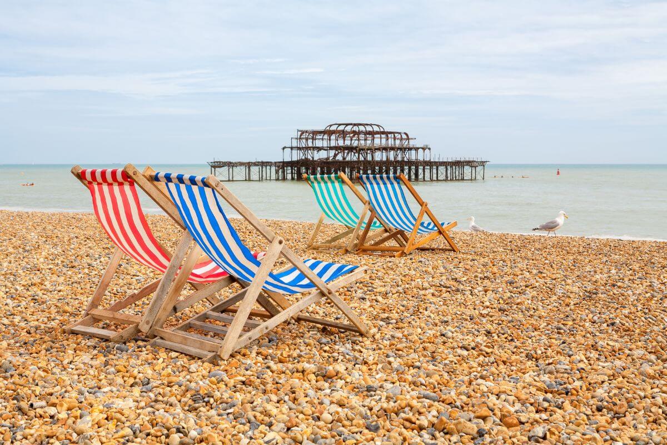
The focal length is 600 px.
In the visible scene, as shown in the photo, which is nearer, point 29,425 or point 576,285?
point 29,425

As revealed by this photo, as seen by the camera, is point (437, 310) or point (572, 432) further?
point (437, 310)

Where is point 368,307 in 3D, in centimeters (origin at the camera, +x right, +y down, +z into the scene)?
(23, 57, 397)

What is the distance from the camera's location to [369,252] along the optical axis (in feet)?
22.3

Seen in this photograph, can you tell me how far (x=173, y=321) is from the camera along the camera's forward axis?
362cm

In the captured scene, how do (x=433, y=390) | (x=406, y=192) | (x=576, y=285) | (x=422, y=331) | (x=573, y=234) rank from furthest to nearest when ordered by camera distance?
(x=406, y=192) > (x=573, y=234) > (x=576, y=285) > (x=422, y=331) > (x=433, y=390)

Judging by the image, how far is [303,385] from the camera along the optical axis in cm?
254

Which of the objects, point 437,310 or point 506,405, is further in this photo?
point 437,310

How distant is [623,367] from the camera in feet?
9.41

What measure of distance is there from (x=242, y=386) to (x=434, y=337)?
1241 mm

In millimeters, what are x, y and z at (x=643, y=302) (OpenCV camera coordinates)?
(2187, 566, 4195)

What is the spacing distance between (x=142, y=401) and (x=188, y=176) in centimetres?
101

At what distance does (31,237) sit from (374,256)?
13.5ft

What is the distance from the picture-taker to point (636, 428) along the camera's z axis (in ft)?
7.28

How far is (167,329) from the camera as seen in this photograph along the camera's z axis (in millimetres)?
3291

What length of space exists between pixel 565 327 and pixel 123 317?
2.55 metres

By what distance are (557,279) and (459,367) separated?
252cm

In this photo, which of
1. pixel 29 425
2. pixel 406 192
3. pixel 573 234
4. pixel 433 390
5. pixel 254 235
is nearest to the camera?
pixel 29 425

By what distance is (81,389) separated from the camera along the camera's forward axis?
7.97 feet

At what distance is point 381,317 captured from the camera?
3.71m

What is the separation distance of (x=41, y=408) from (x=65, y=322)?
1311 millimetres

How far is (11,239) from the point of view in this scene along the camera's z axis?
6.87 m

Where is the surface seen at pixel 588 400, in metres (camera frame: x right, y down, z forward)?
(1.05, 0.73, 2.46)
